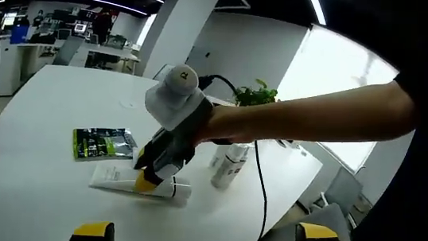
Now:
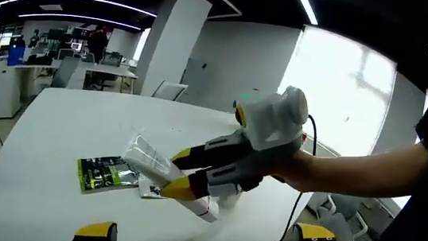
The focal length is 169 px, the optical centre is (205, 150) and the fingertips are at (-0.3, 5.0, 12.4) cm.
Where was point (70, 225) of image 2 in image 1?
[62, 191]
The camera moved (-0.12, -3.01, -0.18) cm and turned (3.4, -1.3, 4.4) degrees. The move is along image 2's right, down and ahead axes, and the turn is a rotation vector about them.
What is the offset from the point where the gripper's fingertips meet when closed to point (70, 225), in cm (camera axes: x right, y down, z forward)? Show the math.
In image 1: (62, 191)
Lens distortion: too large to triangulate
Depth ≈ 19.5 cm
Right of the camera ≈ -22.8 cm
Down from the camera ≈ 12.6 cm
Offset = (right, down, depth) − fingertips = (-22.8, 12.6, 19.5) − (-0.3, 5.0, 12.4) = (-22.5, 7.6, 7.1) cm
Between the fingers? no
